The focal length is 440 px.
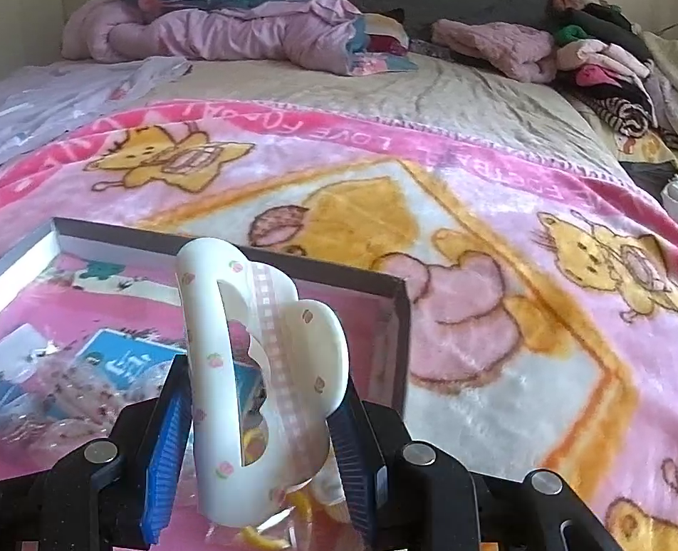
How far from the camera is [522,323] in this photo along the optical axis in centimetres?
33.8

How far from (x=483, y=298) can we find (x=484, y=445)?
14.7 centimetres

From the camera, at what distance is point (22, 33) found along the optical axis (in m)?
1.797

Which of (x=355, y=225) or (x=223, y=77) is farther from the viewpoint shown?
(x=223, y=77)

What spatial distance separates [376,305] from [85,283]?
0.754 ft

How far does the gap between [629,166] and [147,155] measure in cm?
145.9

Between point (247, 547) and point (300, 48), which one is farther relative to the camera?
point (300, 48)

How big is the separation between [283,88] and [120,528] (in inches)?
39.43

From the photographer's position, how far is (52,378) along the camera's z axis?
0.646 feet

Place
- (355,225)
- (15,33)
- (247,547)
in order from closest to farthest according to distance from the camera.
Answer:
(247,547) < (355,225) < (15,33)

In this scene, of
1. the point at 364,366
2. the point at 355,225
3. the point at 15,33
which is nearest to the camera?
the point at 364,366

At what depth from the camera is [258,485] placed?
0.091 meters

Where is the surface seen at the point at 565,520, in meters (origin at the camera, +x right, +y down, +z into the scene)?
(0.041, 0.042, 0.060)

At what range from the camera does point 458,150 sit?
641mm

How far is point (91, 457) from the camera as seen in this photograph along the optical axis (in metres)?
0.067

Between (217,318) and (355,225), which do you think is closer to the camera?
(217,318)

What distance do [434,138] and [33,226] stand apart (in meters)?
0.586

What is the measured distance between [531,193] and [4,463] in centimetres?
63.4

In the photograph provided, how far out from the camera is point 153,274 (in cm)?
32.7

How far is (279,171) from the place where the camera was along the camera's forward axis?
1.678 feet

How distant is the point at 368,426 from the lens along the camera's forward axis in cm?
9.0

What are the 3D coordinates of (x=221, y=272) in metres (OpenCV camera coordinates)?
(-0.030, -0.001, 0.111)

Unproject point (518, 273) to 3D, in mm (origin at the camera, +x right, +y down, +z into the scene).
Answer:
(171, -1, 393)
